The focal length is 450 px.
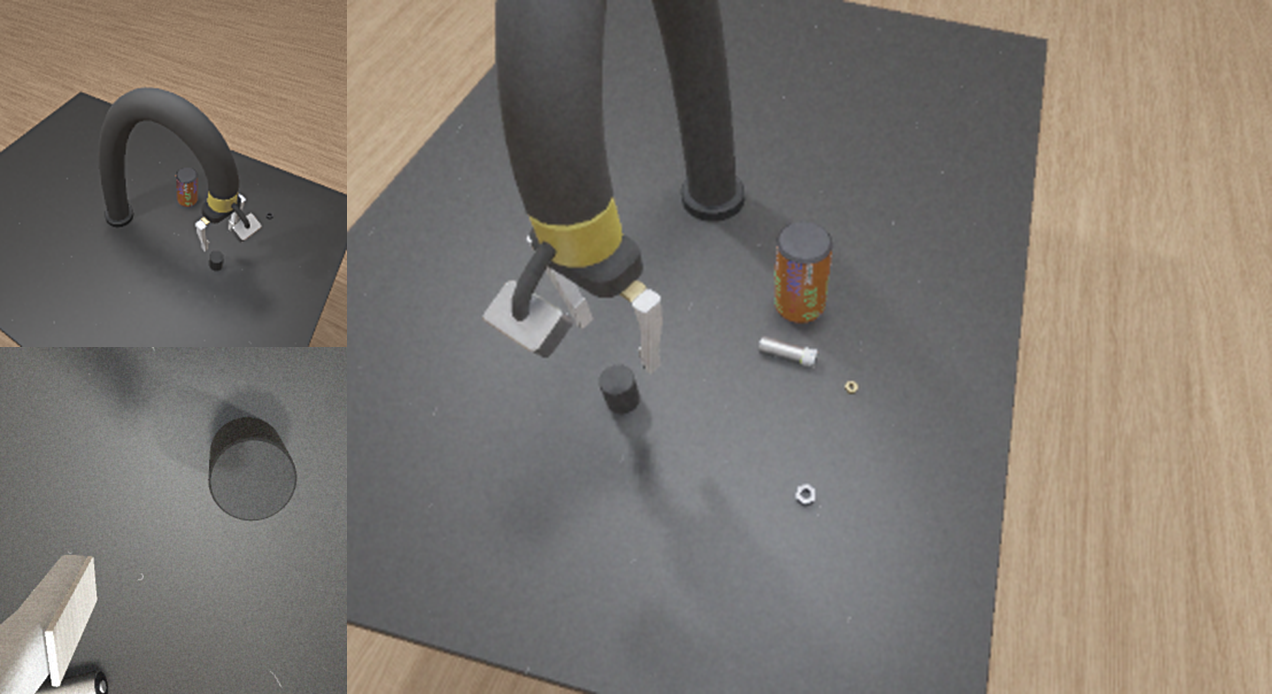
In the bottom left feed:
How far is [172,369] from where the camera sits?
22.4cm

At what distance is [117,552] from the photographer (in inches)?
10.62

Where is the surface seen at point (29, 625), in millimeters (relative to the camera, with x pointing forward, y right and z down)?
(107, -33, 24)

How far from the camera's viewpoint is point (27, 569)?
280mm

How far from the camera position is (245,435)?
19.3 cm

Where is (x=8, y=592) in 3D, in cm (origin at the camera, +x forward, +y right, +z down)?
(28.8, -10.1, 4.4)

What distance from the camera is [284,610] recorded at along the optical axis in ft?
0.907

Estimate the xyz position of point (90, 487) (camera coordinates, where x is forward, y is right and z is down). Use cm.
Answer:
(25.5, -4.6, -1.8)

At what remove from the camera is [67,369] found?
0.229 metres

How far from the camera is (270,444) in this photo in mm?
189

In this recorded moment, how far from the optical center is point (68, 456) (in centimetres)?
24.8

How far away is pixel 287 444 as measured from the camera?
23.4 cm
